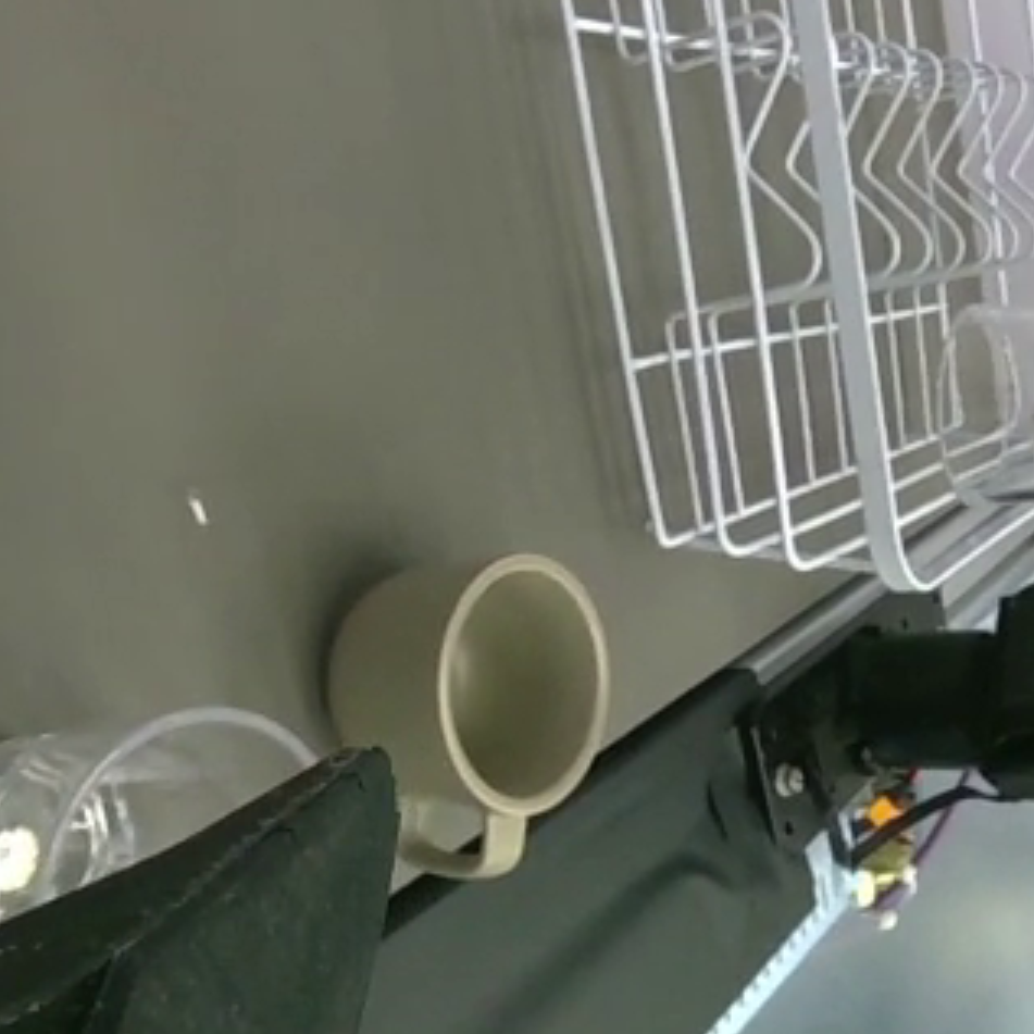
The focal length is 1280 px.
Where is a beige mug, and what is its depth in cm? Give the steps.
Pixel: (523, 673)
Edge pixels: (454, 570), (495, 877)
Size in pixels = sqrt((495 - 454)^2 + (877 - 570)^2) = 310 px
Physical size ≈ 8.0 cm
Depth = focal length * physical size / size in pixels = 1280 * 8.0 / 310 = 33.0 cm
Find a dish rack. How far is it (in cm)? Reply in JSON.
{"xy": [820, 171], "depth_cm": 34.3}
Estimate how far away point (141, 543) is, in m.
0.293
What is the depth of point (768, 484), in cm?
53.1
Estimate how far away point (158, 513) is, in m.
0.296
